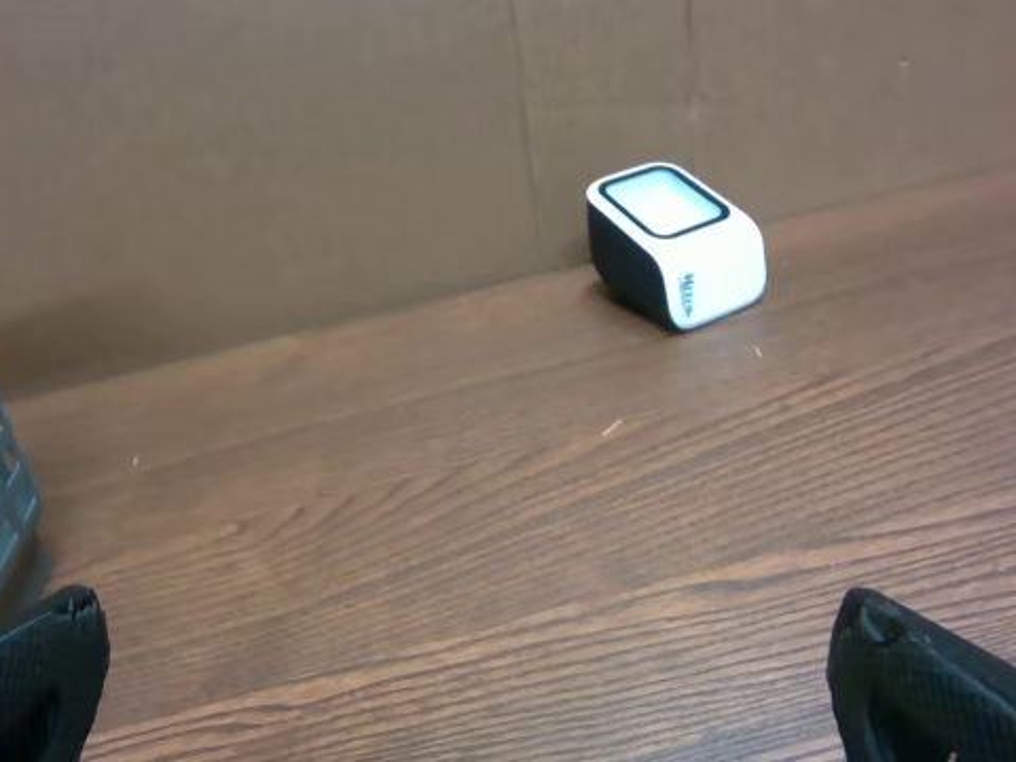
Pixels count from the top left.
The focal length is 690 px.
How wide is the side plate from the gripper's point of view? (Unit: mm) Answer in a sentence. I can't answer that: there isn't a side plate in the photo.
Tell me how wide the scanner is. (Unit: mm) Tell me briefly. 114 millimetres or so.
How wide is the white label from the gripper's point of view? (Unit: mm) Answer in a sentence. I don't see the white label anywhere in the frame.
